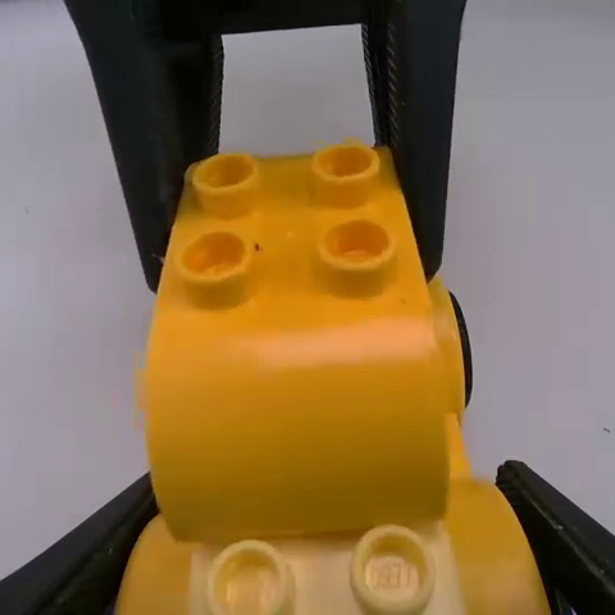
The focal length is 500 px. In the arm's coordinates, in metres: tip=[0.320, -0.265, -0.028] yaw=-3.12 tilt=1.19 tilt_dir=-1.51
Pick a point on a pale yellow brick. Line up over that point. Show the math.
Pale yellow brick: pixel (323, 593)
Where the gripper would land: (336, 493)
Error right in the image ≈ 0.002 m
Error up in the image ≈ -0.023 m
Image right, in the arm's axes = (cos(yaw), sin(yaw)) = (cos(-3.12), sin(-3.12)) = (-1.000, -0.022)
Image up, in the arm's axes = (-sin(yaw), cos(yaw)) = (0.022, -1.000)
Move = error right × image right + error up × image up = 0.002 × (-1.000, -0.022) + (-0.023) × (0.022, -1.000) = (-0.003, 0.023) m
New position = tip + move = (0.320, -0.265) + (-0.003, 0.023) = (0.317, -0.242) m
Distance to move = √((-0.003)² + 0.023²) = 0.023 m
Lined up already (within 0.02 m)? 0.023 ≥ 0.02, so no
